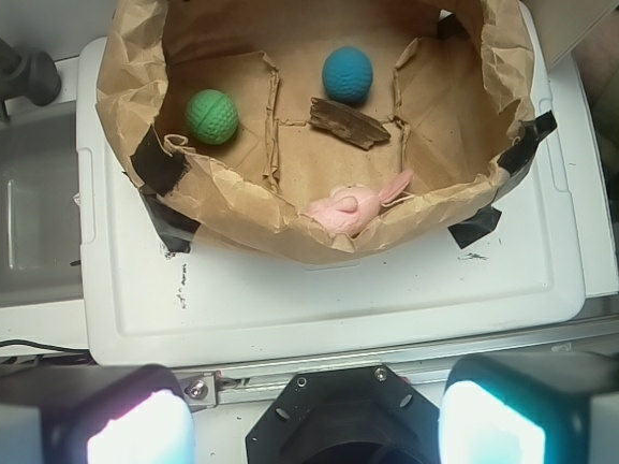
Query: Before I pick it up, is the blue ball at column 348, row 74 wider than 2 centimeters?
Result: yes
Query: Quick check: width of the chip at column 349, row 121? Tell me briefly.
Result: Somewhere near 2.5 centimeters.
Query: width of the green ball at column 211, row 116? Tell me briefly.
Result: I'd say 3.8 centimeters.
Query: Give an estimate of the overall length of the chip at column 349, row 121. Tell me briefly.
Result: 6.8 centimeters.
Query: Distance, the rabbit at column 353, row 205 to the chip at column 349, row 121? Tell me briefly.
Result: approx 7.9 centimeters
Query: Give the 3D distance separating the green ball at column 211, row 116 and the blue ball at column 348, row 74. Tell me briefly.
Result: That's roughly 10.7 centimeters.
